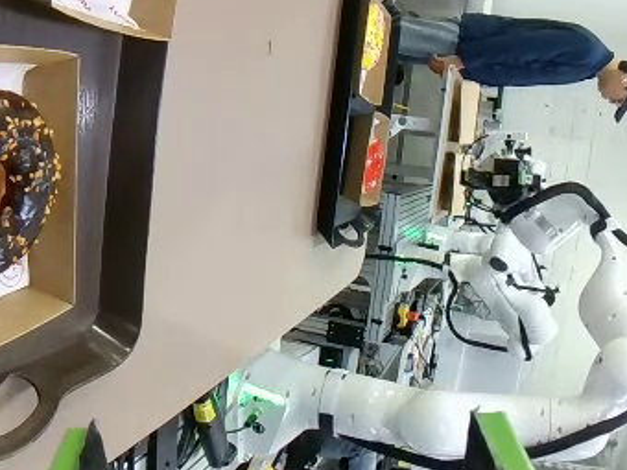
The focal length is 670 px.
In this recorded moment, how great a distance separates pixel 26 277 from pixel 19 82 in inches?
4.37

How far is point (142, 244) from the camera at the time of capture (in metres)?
0.452

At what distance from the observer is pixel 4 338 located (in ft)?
1.017

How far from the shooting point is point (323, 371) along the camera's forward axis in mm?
1160

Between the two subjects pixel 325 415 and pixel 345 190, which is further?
pixel 325 415

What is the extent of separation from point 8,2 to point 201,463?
87.6 cm

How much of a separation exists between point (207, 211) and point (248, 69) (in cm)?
14.5

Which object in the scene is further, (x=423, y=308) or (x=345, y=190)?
(x=423, y=308)

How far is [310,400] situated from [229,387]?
0.462 feet

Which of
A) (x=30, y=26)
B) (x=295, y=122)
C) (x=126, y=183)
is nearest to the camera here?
(x=30, y=26)

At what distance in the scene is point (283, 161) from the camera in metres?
0.763

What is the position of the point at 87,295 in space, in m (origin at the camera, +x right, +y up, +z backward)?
(-0.154, -0.042, -0.436)

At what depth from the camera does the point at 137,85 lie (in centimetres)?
42.9

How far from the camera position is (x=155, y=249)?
20.50 inches

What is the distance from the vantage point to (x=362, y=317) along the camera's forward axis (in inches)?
108.50

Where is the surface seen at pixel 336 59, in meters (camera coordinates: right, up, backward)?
(0.032, 0.239, -0.888)

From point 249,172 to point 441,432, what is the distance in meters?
0.597

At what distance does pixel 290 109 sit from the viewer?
2.467 feet

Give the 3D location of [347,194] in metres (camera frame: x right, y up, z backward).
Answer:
(0.050, 0.060, -0.983)

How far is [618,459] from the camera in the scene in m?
4.677

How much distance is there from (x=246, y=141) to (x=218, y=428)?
1.733 ft

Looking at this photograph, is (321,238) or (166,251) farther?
(321,238)

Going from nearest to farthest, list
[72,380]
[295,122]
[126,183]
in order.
[72,380]
[126,183]
[295,122]
